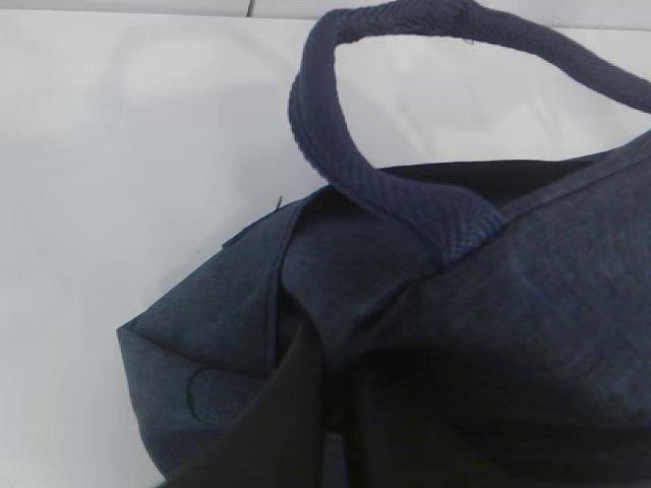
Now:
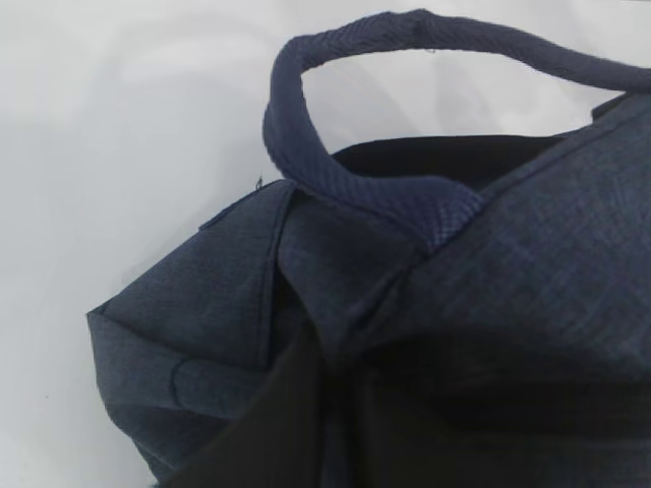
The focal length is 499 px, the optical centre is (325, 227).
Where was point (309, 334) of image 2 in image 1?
on the gripper
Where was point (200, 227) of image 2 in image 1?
[223, 245]
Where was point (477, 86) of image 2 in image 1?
[482, 112]
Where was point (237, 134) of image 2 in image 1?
[254, 160]
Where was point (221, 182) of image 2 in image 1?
[239, 205]
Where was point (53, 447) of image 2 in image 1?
[82, 458]
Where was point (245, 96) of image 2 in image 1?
[261, 124]
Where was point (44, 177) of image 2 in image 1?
[75, 202]
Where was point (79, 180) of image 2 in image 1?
[108, 204]
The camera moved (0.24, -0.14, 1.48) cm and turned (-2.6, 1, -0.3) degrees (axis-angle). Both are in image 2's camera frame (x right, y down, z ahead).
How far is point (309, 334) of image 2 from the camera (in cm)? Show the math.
Same point in image 1: it moves with the camera, so can't triangulate
Estimated depth: about 10.7 cm
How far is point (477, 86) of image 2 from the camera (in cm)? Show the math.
Same point in image 1: (482, 112)
Lens distortion: small
Without the rotation = (482, 112) rotated by (2.6, -1, 0.3) degrees = (475, 89)
Parallax in y = 89 - 86 = 3 px, too small to triangulate
Estimated depth: about 41.3 cm
